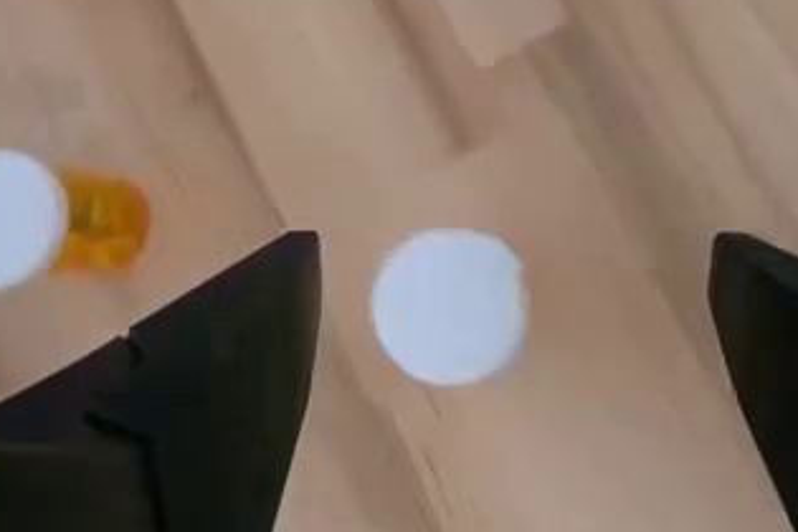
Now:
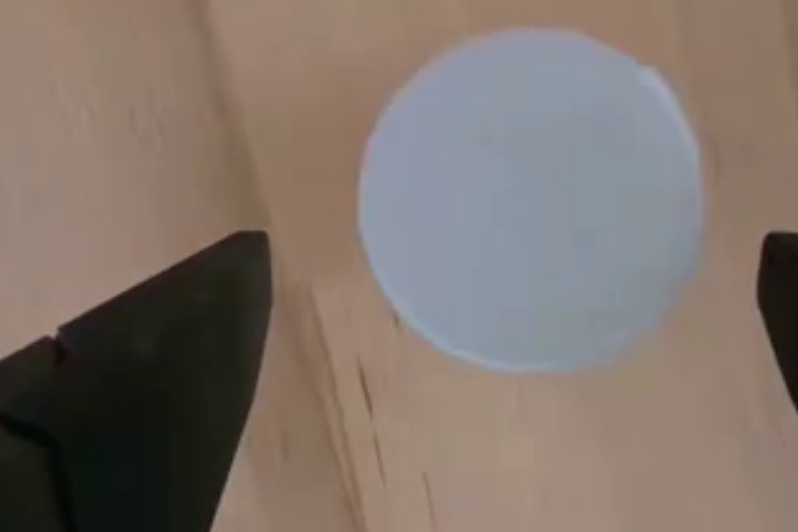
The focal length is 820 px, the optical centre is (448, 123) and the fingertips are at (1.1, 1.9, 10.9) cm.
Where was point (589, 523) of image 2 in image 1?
[585, 518]
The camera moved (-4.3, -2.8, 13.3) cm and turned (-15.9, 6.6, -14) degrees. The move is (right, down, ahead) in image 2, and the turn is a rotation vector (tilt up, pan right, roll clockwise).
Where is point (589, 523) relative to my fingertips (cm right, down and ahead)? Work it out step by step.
In image 1: (585, 518)
Lens distortion: small
With the camera's turn undone = (585, 518) rotated by (15.9, -6.6, 14) degrees = (418, 273)
Parallax in y = 273 - 523 = -250 px
Pixels from centre = 273 - 123 = 150 px
Depth = (focal length * move down - pixels from centre * move ahead) / parallax = (820 * (-2.8) - 150 * 13.3) / (-250) = (-2296 - 1995) / (-250) = -4291 / (-250) = 17.2 cm
Right of the camera = (x - centre x) * depth / focal length = (589 - 448) * 17.2 / 820 = 3.0 cm
Down from the camera = (y - centre y) * depth / focal length = (523 - 123) * 17.2 / 820 = 8.4 cm
From the fingertips = (right, down, depth) - fingertips = (3.0, 8.4, 17.2) - (1.1, 1.9, 10.9) = (1.9, 6.5, 6.3) cm
Would the fingertips close on that exact spot? no
